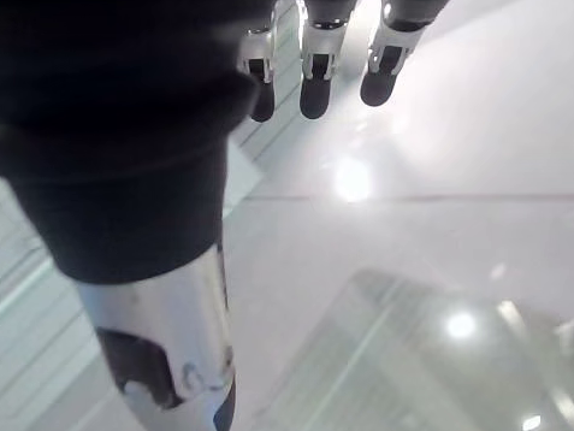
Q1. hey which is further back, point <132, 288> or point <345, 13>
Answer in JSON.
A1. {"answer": "point <345, 13>"}

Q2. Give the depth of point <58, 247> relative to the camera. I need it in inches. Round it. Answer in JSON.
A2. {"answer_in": 2}

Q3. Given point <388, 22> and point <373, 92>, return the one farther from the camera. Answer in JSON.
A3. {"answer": "point <373, 92>"}

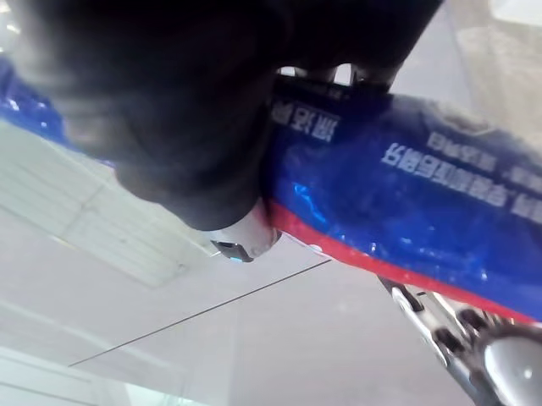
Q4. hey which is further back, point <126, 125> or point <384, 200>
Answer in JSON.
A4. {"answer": "point <384, 200>"}

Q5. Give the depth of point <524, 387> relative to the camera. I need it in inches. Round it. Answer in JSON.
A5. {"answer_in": 5}

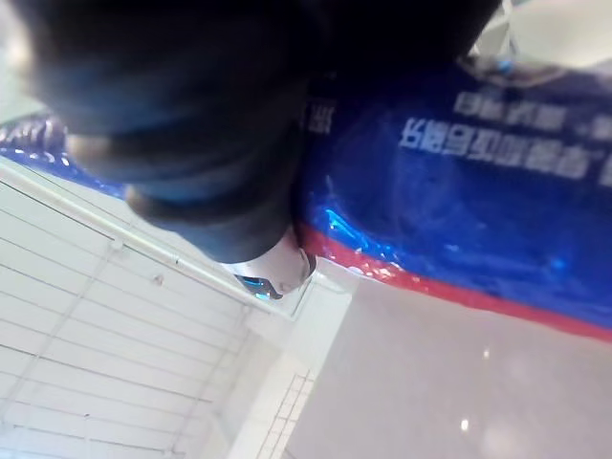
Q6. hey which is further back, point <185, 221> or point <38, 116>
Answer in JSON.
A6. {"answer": "point <38, 116>"}

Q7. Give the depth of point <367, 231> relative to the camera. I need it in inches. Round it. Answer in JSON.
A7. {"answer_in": 3}

